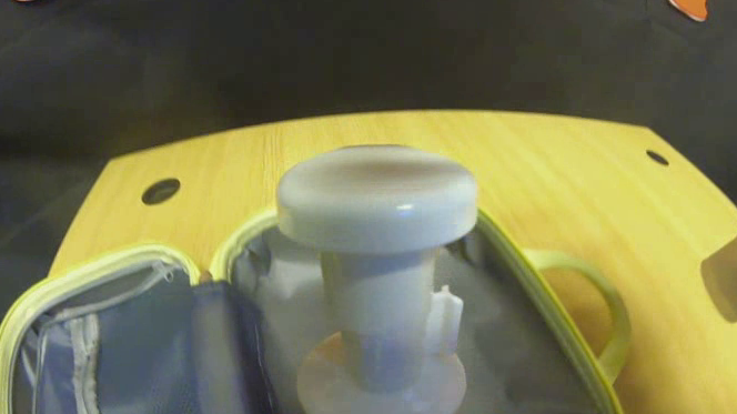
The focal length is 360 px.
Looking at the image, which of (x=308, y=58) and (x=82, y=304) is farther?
(x=308, y=58)

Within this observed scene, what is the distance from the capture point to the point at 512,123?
21.37 inches

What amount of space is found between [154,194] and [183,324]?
10.79 inches

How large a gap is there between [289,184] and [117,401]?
226 mm

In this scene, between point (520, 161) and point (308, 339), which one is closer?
point (308, 339)

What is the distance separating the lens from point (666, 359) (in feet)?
0.687

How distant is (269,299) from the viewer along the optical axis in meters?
0.269

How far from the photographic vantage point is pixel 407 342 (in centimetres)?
7.2

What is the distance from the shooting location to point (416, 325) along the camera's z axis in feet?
0.236

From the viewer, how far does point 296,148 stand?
474 millimetres

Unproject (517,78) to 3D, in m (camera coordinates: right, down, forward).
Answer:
(0.232, -0.248, 0.502)

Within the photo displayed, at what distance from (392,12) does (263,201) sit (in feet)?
1.010

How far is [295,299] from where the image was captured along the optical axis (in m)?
0.273

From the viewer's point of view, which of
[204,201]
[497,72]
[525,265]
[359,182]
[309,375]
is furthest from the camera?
[497,72]

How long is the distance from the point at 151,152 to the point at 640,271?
2.234ft

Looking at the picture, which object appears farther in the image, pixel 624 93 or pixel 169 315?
pixel 624 93

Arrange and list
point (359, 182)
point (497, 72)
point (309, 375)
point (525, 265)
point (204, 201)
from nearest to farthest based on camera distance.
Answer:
1. point (359, 182)
2. point (309, 375)
3. point (525, 265)
4. point (204, 201)
5. point (497, 72)

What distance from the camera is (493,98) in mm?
532

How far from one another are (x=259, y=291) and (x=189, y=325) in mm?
82

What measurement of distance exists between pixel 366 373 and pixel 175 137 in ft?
1.703

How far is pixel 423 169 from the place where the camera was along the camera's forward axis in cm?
7.1

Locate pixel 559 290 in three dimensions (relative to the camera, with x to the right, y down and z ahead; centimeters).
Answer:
(17.1, 7.8, 27.2)

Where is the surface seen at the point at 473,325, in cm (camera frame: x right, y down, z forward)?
(7.4, 9.3, 22.6)
